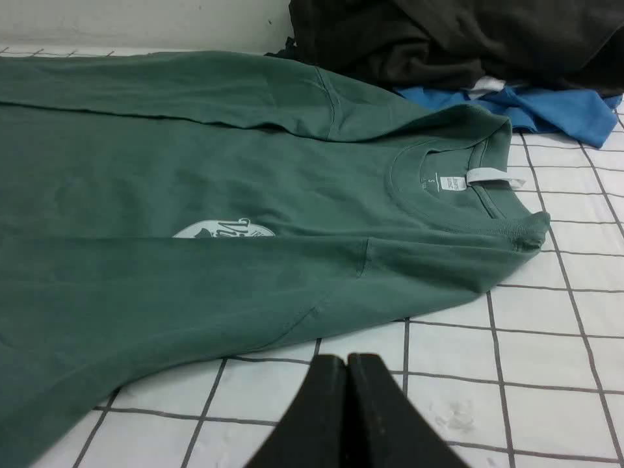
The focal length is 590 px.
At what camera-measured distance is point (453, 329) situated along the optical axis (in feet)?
1.104

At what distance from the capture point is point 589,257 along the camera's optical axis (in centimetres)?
38.9

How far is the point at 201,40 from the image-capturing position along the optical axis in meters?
0.776

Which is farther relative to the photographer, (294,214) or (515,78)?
(515,78)

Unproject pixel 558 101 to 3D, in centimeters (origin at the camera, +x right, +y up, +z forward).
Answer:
(23.3, 12.5, 55.6)

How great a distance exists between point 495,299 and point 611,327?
0.065 meters

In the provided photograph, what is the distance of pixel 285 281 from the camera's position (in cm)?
36.8

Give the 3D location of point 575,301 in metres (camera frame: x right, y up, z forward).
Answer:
(0.159, -0.041, 0.353)

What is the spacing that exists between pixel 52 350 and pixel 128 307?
1.83 inches

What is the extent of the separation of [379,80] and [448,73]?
0.069 m

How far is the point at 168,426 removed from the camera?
28.7 centimetres

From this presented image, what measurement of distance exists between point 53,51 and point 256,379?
65.7cm

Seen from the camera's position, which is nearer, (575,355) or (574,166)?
(575,355)

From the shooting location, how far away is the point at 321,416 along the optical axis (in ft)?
0.289

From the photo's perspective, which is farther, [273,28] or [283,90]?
[273,28]

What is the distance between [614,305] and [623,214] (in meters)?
0.110

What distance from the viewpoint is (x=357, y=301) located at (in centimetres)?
33.9

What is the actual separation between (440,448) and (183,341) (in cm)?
25.2

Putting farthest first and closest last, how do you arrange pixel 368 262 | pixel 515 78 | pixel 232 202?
pixel 515 78 > pixel 232 202 > pixel 368 262

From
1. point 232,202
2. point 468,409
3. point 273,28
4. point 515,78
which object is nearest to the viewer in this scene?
point 468,409

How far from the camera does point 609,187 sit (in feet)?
1.520

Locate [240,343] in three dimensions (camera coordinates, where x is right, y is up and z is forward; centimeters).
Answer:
(-3.9, -5.9, 31.9)

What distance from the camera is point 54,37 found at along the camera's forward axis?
805 mm
